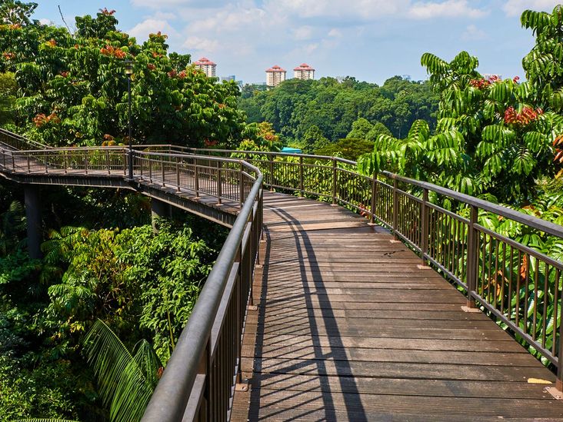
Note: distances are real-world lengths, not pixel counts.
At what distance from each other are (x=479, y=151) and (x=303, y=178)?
7033 millimetres

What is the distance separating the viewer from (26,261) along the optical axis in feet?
73.2

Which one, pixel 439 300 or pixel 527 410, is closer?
pixel 527 410

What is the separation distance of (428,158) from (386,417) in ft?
18.9

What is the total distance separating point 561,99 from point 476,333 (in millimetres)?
5571

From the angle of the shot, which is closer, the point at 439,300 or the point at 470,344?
the point at 470,344

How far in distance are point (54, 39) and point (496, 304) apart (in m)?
28.0

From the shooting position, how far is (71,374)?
15.3 metres

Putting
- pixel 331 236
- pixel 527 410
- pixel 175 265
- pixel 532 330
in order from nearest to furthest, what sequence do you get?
1. pixel 527 410
2. pixel 532 330
3. pixel 331 236
4. pixel 175 265

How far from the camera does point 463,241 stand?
584 centimetres

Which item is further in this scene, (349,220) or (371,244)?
(349,220)

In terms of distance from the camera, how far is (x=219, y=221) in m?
13.0

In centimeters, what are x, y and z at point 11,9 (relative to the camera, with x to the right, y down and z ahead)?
(-2074, -1545, 4141)

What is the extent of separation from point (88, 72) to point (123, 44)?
2.67 metres

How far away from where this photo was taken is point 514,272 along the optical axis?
5.64 meters

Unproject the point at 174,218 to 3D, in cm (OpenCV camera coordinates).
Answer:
(-380, 27, 1929)

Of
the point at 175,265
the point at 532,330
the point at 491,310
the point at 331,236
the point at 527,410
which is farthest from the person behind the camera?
the point at 175,265

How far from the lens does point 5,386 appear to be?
11.5m

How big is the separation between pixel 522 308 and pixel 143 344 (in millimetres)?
9028

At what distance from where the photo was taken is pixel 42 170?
23580mm

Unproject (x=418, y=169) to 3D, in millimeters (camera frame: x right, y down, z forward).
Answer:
(2168, -661, 8802)

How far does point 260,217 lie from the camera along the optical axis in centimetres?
796

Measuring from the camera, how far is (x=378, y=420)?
3.24m
